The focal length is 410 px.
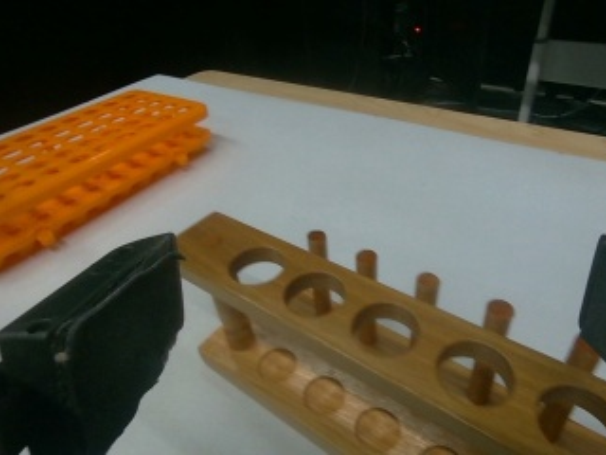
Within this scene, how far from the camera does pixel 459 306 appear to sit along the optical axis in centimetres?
24.4

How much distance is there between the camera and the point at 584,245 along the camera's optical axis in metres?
0.272

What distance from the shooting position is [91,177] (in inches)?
13.67

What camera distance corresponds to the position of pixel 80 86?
117.9 centimetres

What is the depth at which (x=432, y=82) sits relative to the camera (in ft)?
7.093

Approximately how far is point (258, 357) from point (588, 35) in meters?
1.955

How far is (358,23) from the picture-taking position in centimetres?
146.9

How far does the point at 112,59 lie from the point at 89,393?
139.1 centimetres

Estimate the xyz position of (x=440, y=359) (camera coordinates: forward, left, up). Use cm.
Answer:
(12.6, -4.3, -4.1)

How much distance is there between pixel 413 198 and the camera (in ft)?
1.110

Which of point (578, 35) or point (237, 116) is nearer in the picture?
point (237, 116)

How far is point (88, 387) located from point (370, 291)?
0.342 ft

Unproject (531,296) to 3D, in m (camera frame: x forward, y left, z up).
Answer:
(0.243, -0.142, -0.043)

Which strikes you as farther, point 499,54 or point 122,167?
point 499,54

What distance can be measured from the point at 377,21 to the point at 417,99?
0.635 meters

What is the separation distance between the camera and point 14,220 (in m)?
0.330

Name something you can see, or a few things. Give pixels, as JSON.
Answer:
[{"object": "wooden rack", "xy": [392, 342]}]

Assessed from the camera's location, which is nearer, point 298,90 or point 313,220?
point 313,220
